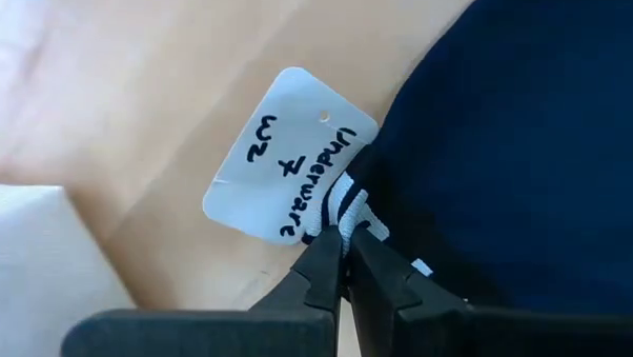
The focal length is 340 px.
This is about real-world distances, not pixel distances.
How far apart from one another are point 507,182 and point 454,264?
0.03m

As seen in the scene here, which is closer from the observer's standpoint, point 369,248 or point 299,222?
point 369,248

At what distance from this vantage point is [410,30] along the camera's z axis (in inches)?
4.11

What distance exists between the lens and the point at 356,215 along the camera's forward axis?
0.356ft

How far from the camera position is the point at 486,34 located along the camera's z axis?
10.2cm

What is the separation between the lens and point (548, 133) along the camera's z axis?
10.5 centimetres

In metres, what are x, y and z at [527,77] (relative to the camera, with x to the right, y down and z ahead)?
(0.064, -0.030, 0.103)

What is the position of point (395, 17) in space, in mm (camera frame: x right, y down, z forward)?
(24, -49, 104)

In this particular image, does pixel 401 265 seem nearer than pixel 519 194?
Yes

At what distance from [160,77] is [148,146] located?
23 mm

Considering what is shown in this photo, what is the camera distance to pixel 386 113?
0.353 ft

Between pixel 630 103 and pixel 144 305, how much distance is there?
0.17 m

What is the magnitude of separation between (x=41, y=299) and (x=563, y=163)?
0.529 feet

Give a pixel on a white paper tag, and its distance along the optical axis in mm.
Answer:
[289, 156], 109 mm

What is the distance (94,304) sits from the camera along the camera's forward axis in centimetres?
10.4

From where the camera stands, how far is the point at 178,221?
4.50 inches

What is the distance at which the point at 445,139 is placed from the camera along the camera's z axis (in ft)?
0.35
